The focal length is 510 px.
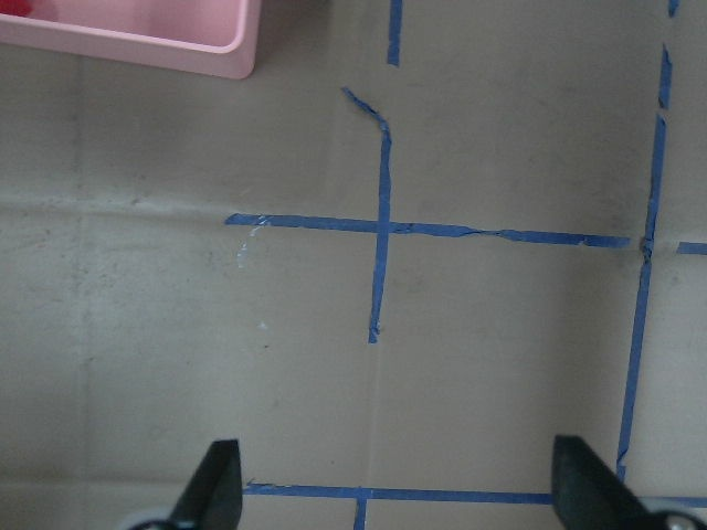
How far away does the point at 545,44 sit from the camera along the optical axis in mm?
433

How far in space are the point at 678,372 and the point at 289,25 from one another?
462 millimetres

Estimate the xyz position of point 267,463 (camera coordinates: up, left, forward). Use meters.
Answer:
(-0.176, 0.078, 0.457)

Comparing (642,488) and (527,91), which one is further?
(642,488)

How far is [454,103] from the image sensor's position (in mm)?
434

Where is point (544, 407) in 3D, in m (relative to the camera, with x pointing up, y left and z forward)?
(-0.130, -0.171, 0.468)

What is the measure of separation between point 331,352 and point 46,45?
0.33 meters

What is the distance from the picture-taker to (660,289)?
0.46m

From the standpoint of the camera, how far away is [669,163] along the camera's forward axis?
1.479ft

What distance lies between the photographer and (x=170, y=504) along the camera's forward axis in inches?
17.95

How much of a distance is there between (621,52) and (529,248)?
7.25 inches

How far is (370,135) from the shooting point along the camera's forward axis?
43.3cm

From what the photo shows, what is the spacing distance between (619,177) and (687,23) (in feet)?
0.47

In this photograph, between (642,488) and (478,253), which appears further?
(642,488)

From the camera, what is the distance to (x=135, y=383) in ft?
1.45

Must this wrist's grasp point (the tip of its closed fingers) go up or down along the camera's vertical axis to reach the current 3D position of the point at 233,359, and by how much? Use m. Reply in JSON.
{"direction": "down", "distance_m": 0.024}

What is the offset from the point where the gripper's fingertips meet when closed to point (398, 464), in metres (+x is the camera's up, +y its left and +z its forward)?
(-0.123, -0.027, 0.305)

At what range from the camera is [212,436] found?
0.45m

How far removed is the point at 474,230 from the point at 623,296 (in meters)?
0.15

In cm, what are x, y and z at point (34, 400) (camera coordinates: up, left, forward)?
(-11.6, 27.5, 43.9)

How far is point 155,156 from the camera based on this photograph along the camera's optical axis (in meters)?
0.42

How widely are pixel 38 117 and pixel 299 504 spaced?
15.64 inches

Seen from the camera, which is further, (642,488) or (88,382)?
(642,488)

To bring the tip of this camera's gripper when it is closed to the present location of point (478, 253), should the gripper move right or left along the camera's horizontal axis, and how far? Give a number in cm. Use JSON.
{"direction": "right", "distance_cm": 9.6}

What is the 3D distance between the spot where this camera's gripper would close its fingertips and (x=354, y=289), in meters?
0.29
